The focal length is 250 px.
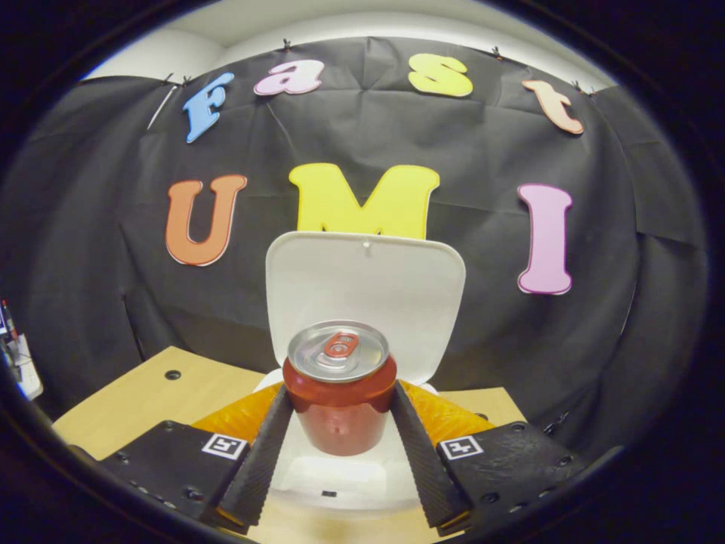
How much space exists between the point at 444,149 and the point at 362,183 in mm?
229

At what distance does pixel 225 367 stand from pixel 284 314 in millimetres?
564

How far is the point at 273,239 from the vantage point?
0.56m

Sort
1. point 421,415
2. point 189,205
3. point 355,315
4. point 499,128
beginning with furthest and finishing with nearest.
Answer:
point 189,205 > point 499,128 > point 355,315 > point 421,415

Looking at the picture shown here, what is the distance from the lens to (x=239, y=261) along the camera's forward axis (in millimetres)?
570

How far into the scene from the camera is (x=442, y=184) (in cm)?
50.1

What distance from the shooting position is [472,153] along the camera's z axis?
0.48 metres

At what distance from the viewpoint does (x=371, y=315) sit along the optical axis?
23.6 cm

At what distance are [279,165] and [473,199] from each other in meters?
0.49

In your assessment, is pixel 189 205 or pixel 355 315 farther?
pixel 189 205

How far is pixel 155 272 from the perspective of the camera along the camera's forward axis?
0.58 m

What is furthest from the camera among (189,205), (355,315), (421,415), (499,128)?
(189,205)

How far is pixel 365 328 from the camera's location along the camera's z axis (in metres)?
0.14

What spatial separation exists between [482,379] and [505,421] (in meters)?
0.17

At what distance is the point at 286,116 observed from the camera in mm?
519

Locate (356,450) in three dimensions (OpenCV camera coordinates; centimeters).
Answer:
(-0.2, 13.3, 11.7)

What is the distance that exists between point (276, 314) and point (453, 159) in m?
0.54

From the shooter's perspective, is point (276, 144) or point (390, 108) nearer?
point (390, 108)

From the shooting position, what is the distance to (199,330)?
60.5cm

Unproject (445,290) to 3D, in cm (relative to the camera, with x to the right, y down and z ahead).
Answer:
(7.9, 2.0, 22.1)

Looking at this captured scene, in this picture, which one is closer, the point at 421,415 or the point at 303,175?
the point at 421,415

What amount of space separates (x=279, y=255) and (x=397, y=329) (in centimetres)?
14.3

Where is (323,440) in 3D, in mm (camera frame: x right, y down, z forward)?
(-22, 117, 112)
